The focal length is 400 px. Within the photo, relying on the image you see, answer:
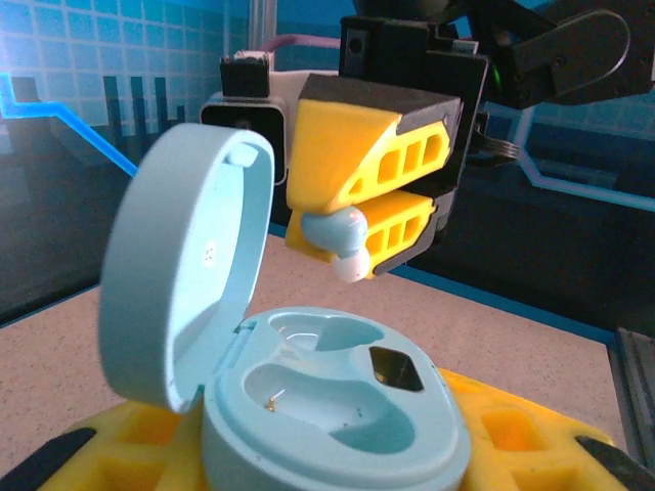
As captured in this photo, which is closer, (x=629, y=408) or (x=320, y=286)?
(x=629, y=408)

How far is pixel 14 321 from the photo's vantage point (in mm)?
521

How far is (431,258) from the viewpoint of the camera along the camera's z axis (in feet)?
2.492

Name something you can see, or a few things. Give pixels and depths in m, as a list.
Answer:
- held earbud (333, 235): 0.115 m
- light-blue charging case (333, 409): 0.061 m

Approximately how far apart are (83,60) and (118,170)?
0.155 meters

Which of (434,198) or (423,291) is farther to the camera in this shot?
(423,291)

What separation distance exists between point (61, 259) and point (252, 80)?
1.708 feet

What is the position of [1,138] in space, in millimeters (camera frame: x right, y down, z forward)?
(-384, -125, 464)

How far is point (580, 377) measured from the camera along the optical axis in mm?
522

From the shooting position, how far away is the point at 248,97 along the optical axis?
0.196m

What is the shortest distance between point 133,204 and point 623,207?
712 millimetres

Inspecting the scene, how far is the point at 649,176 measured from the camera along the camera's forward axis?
1.837 feet

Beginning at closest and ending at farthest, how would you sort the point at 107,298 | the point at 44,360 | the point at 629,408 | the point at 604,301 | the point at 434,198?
1. the point at 107,298
2. the point at 434,198
3. the point at 44,360
4. the point at 629,408
5. the point at 604,301

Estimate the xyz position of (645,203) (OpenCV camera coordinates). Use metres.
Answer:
(0.461, -0.061, 0.571)

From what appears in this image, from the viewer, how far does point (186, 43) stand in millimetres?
646

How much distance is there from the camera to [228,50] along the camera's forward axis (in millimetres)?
727

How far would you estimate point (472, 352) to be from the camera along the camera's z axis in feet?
1.797

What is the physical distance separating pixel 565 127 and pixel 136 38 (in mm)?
645
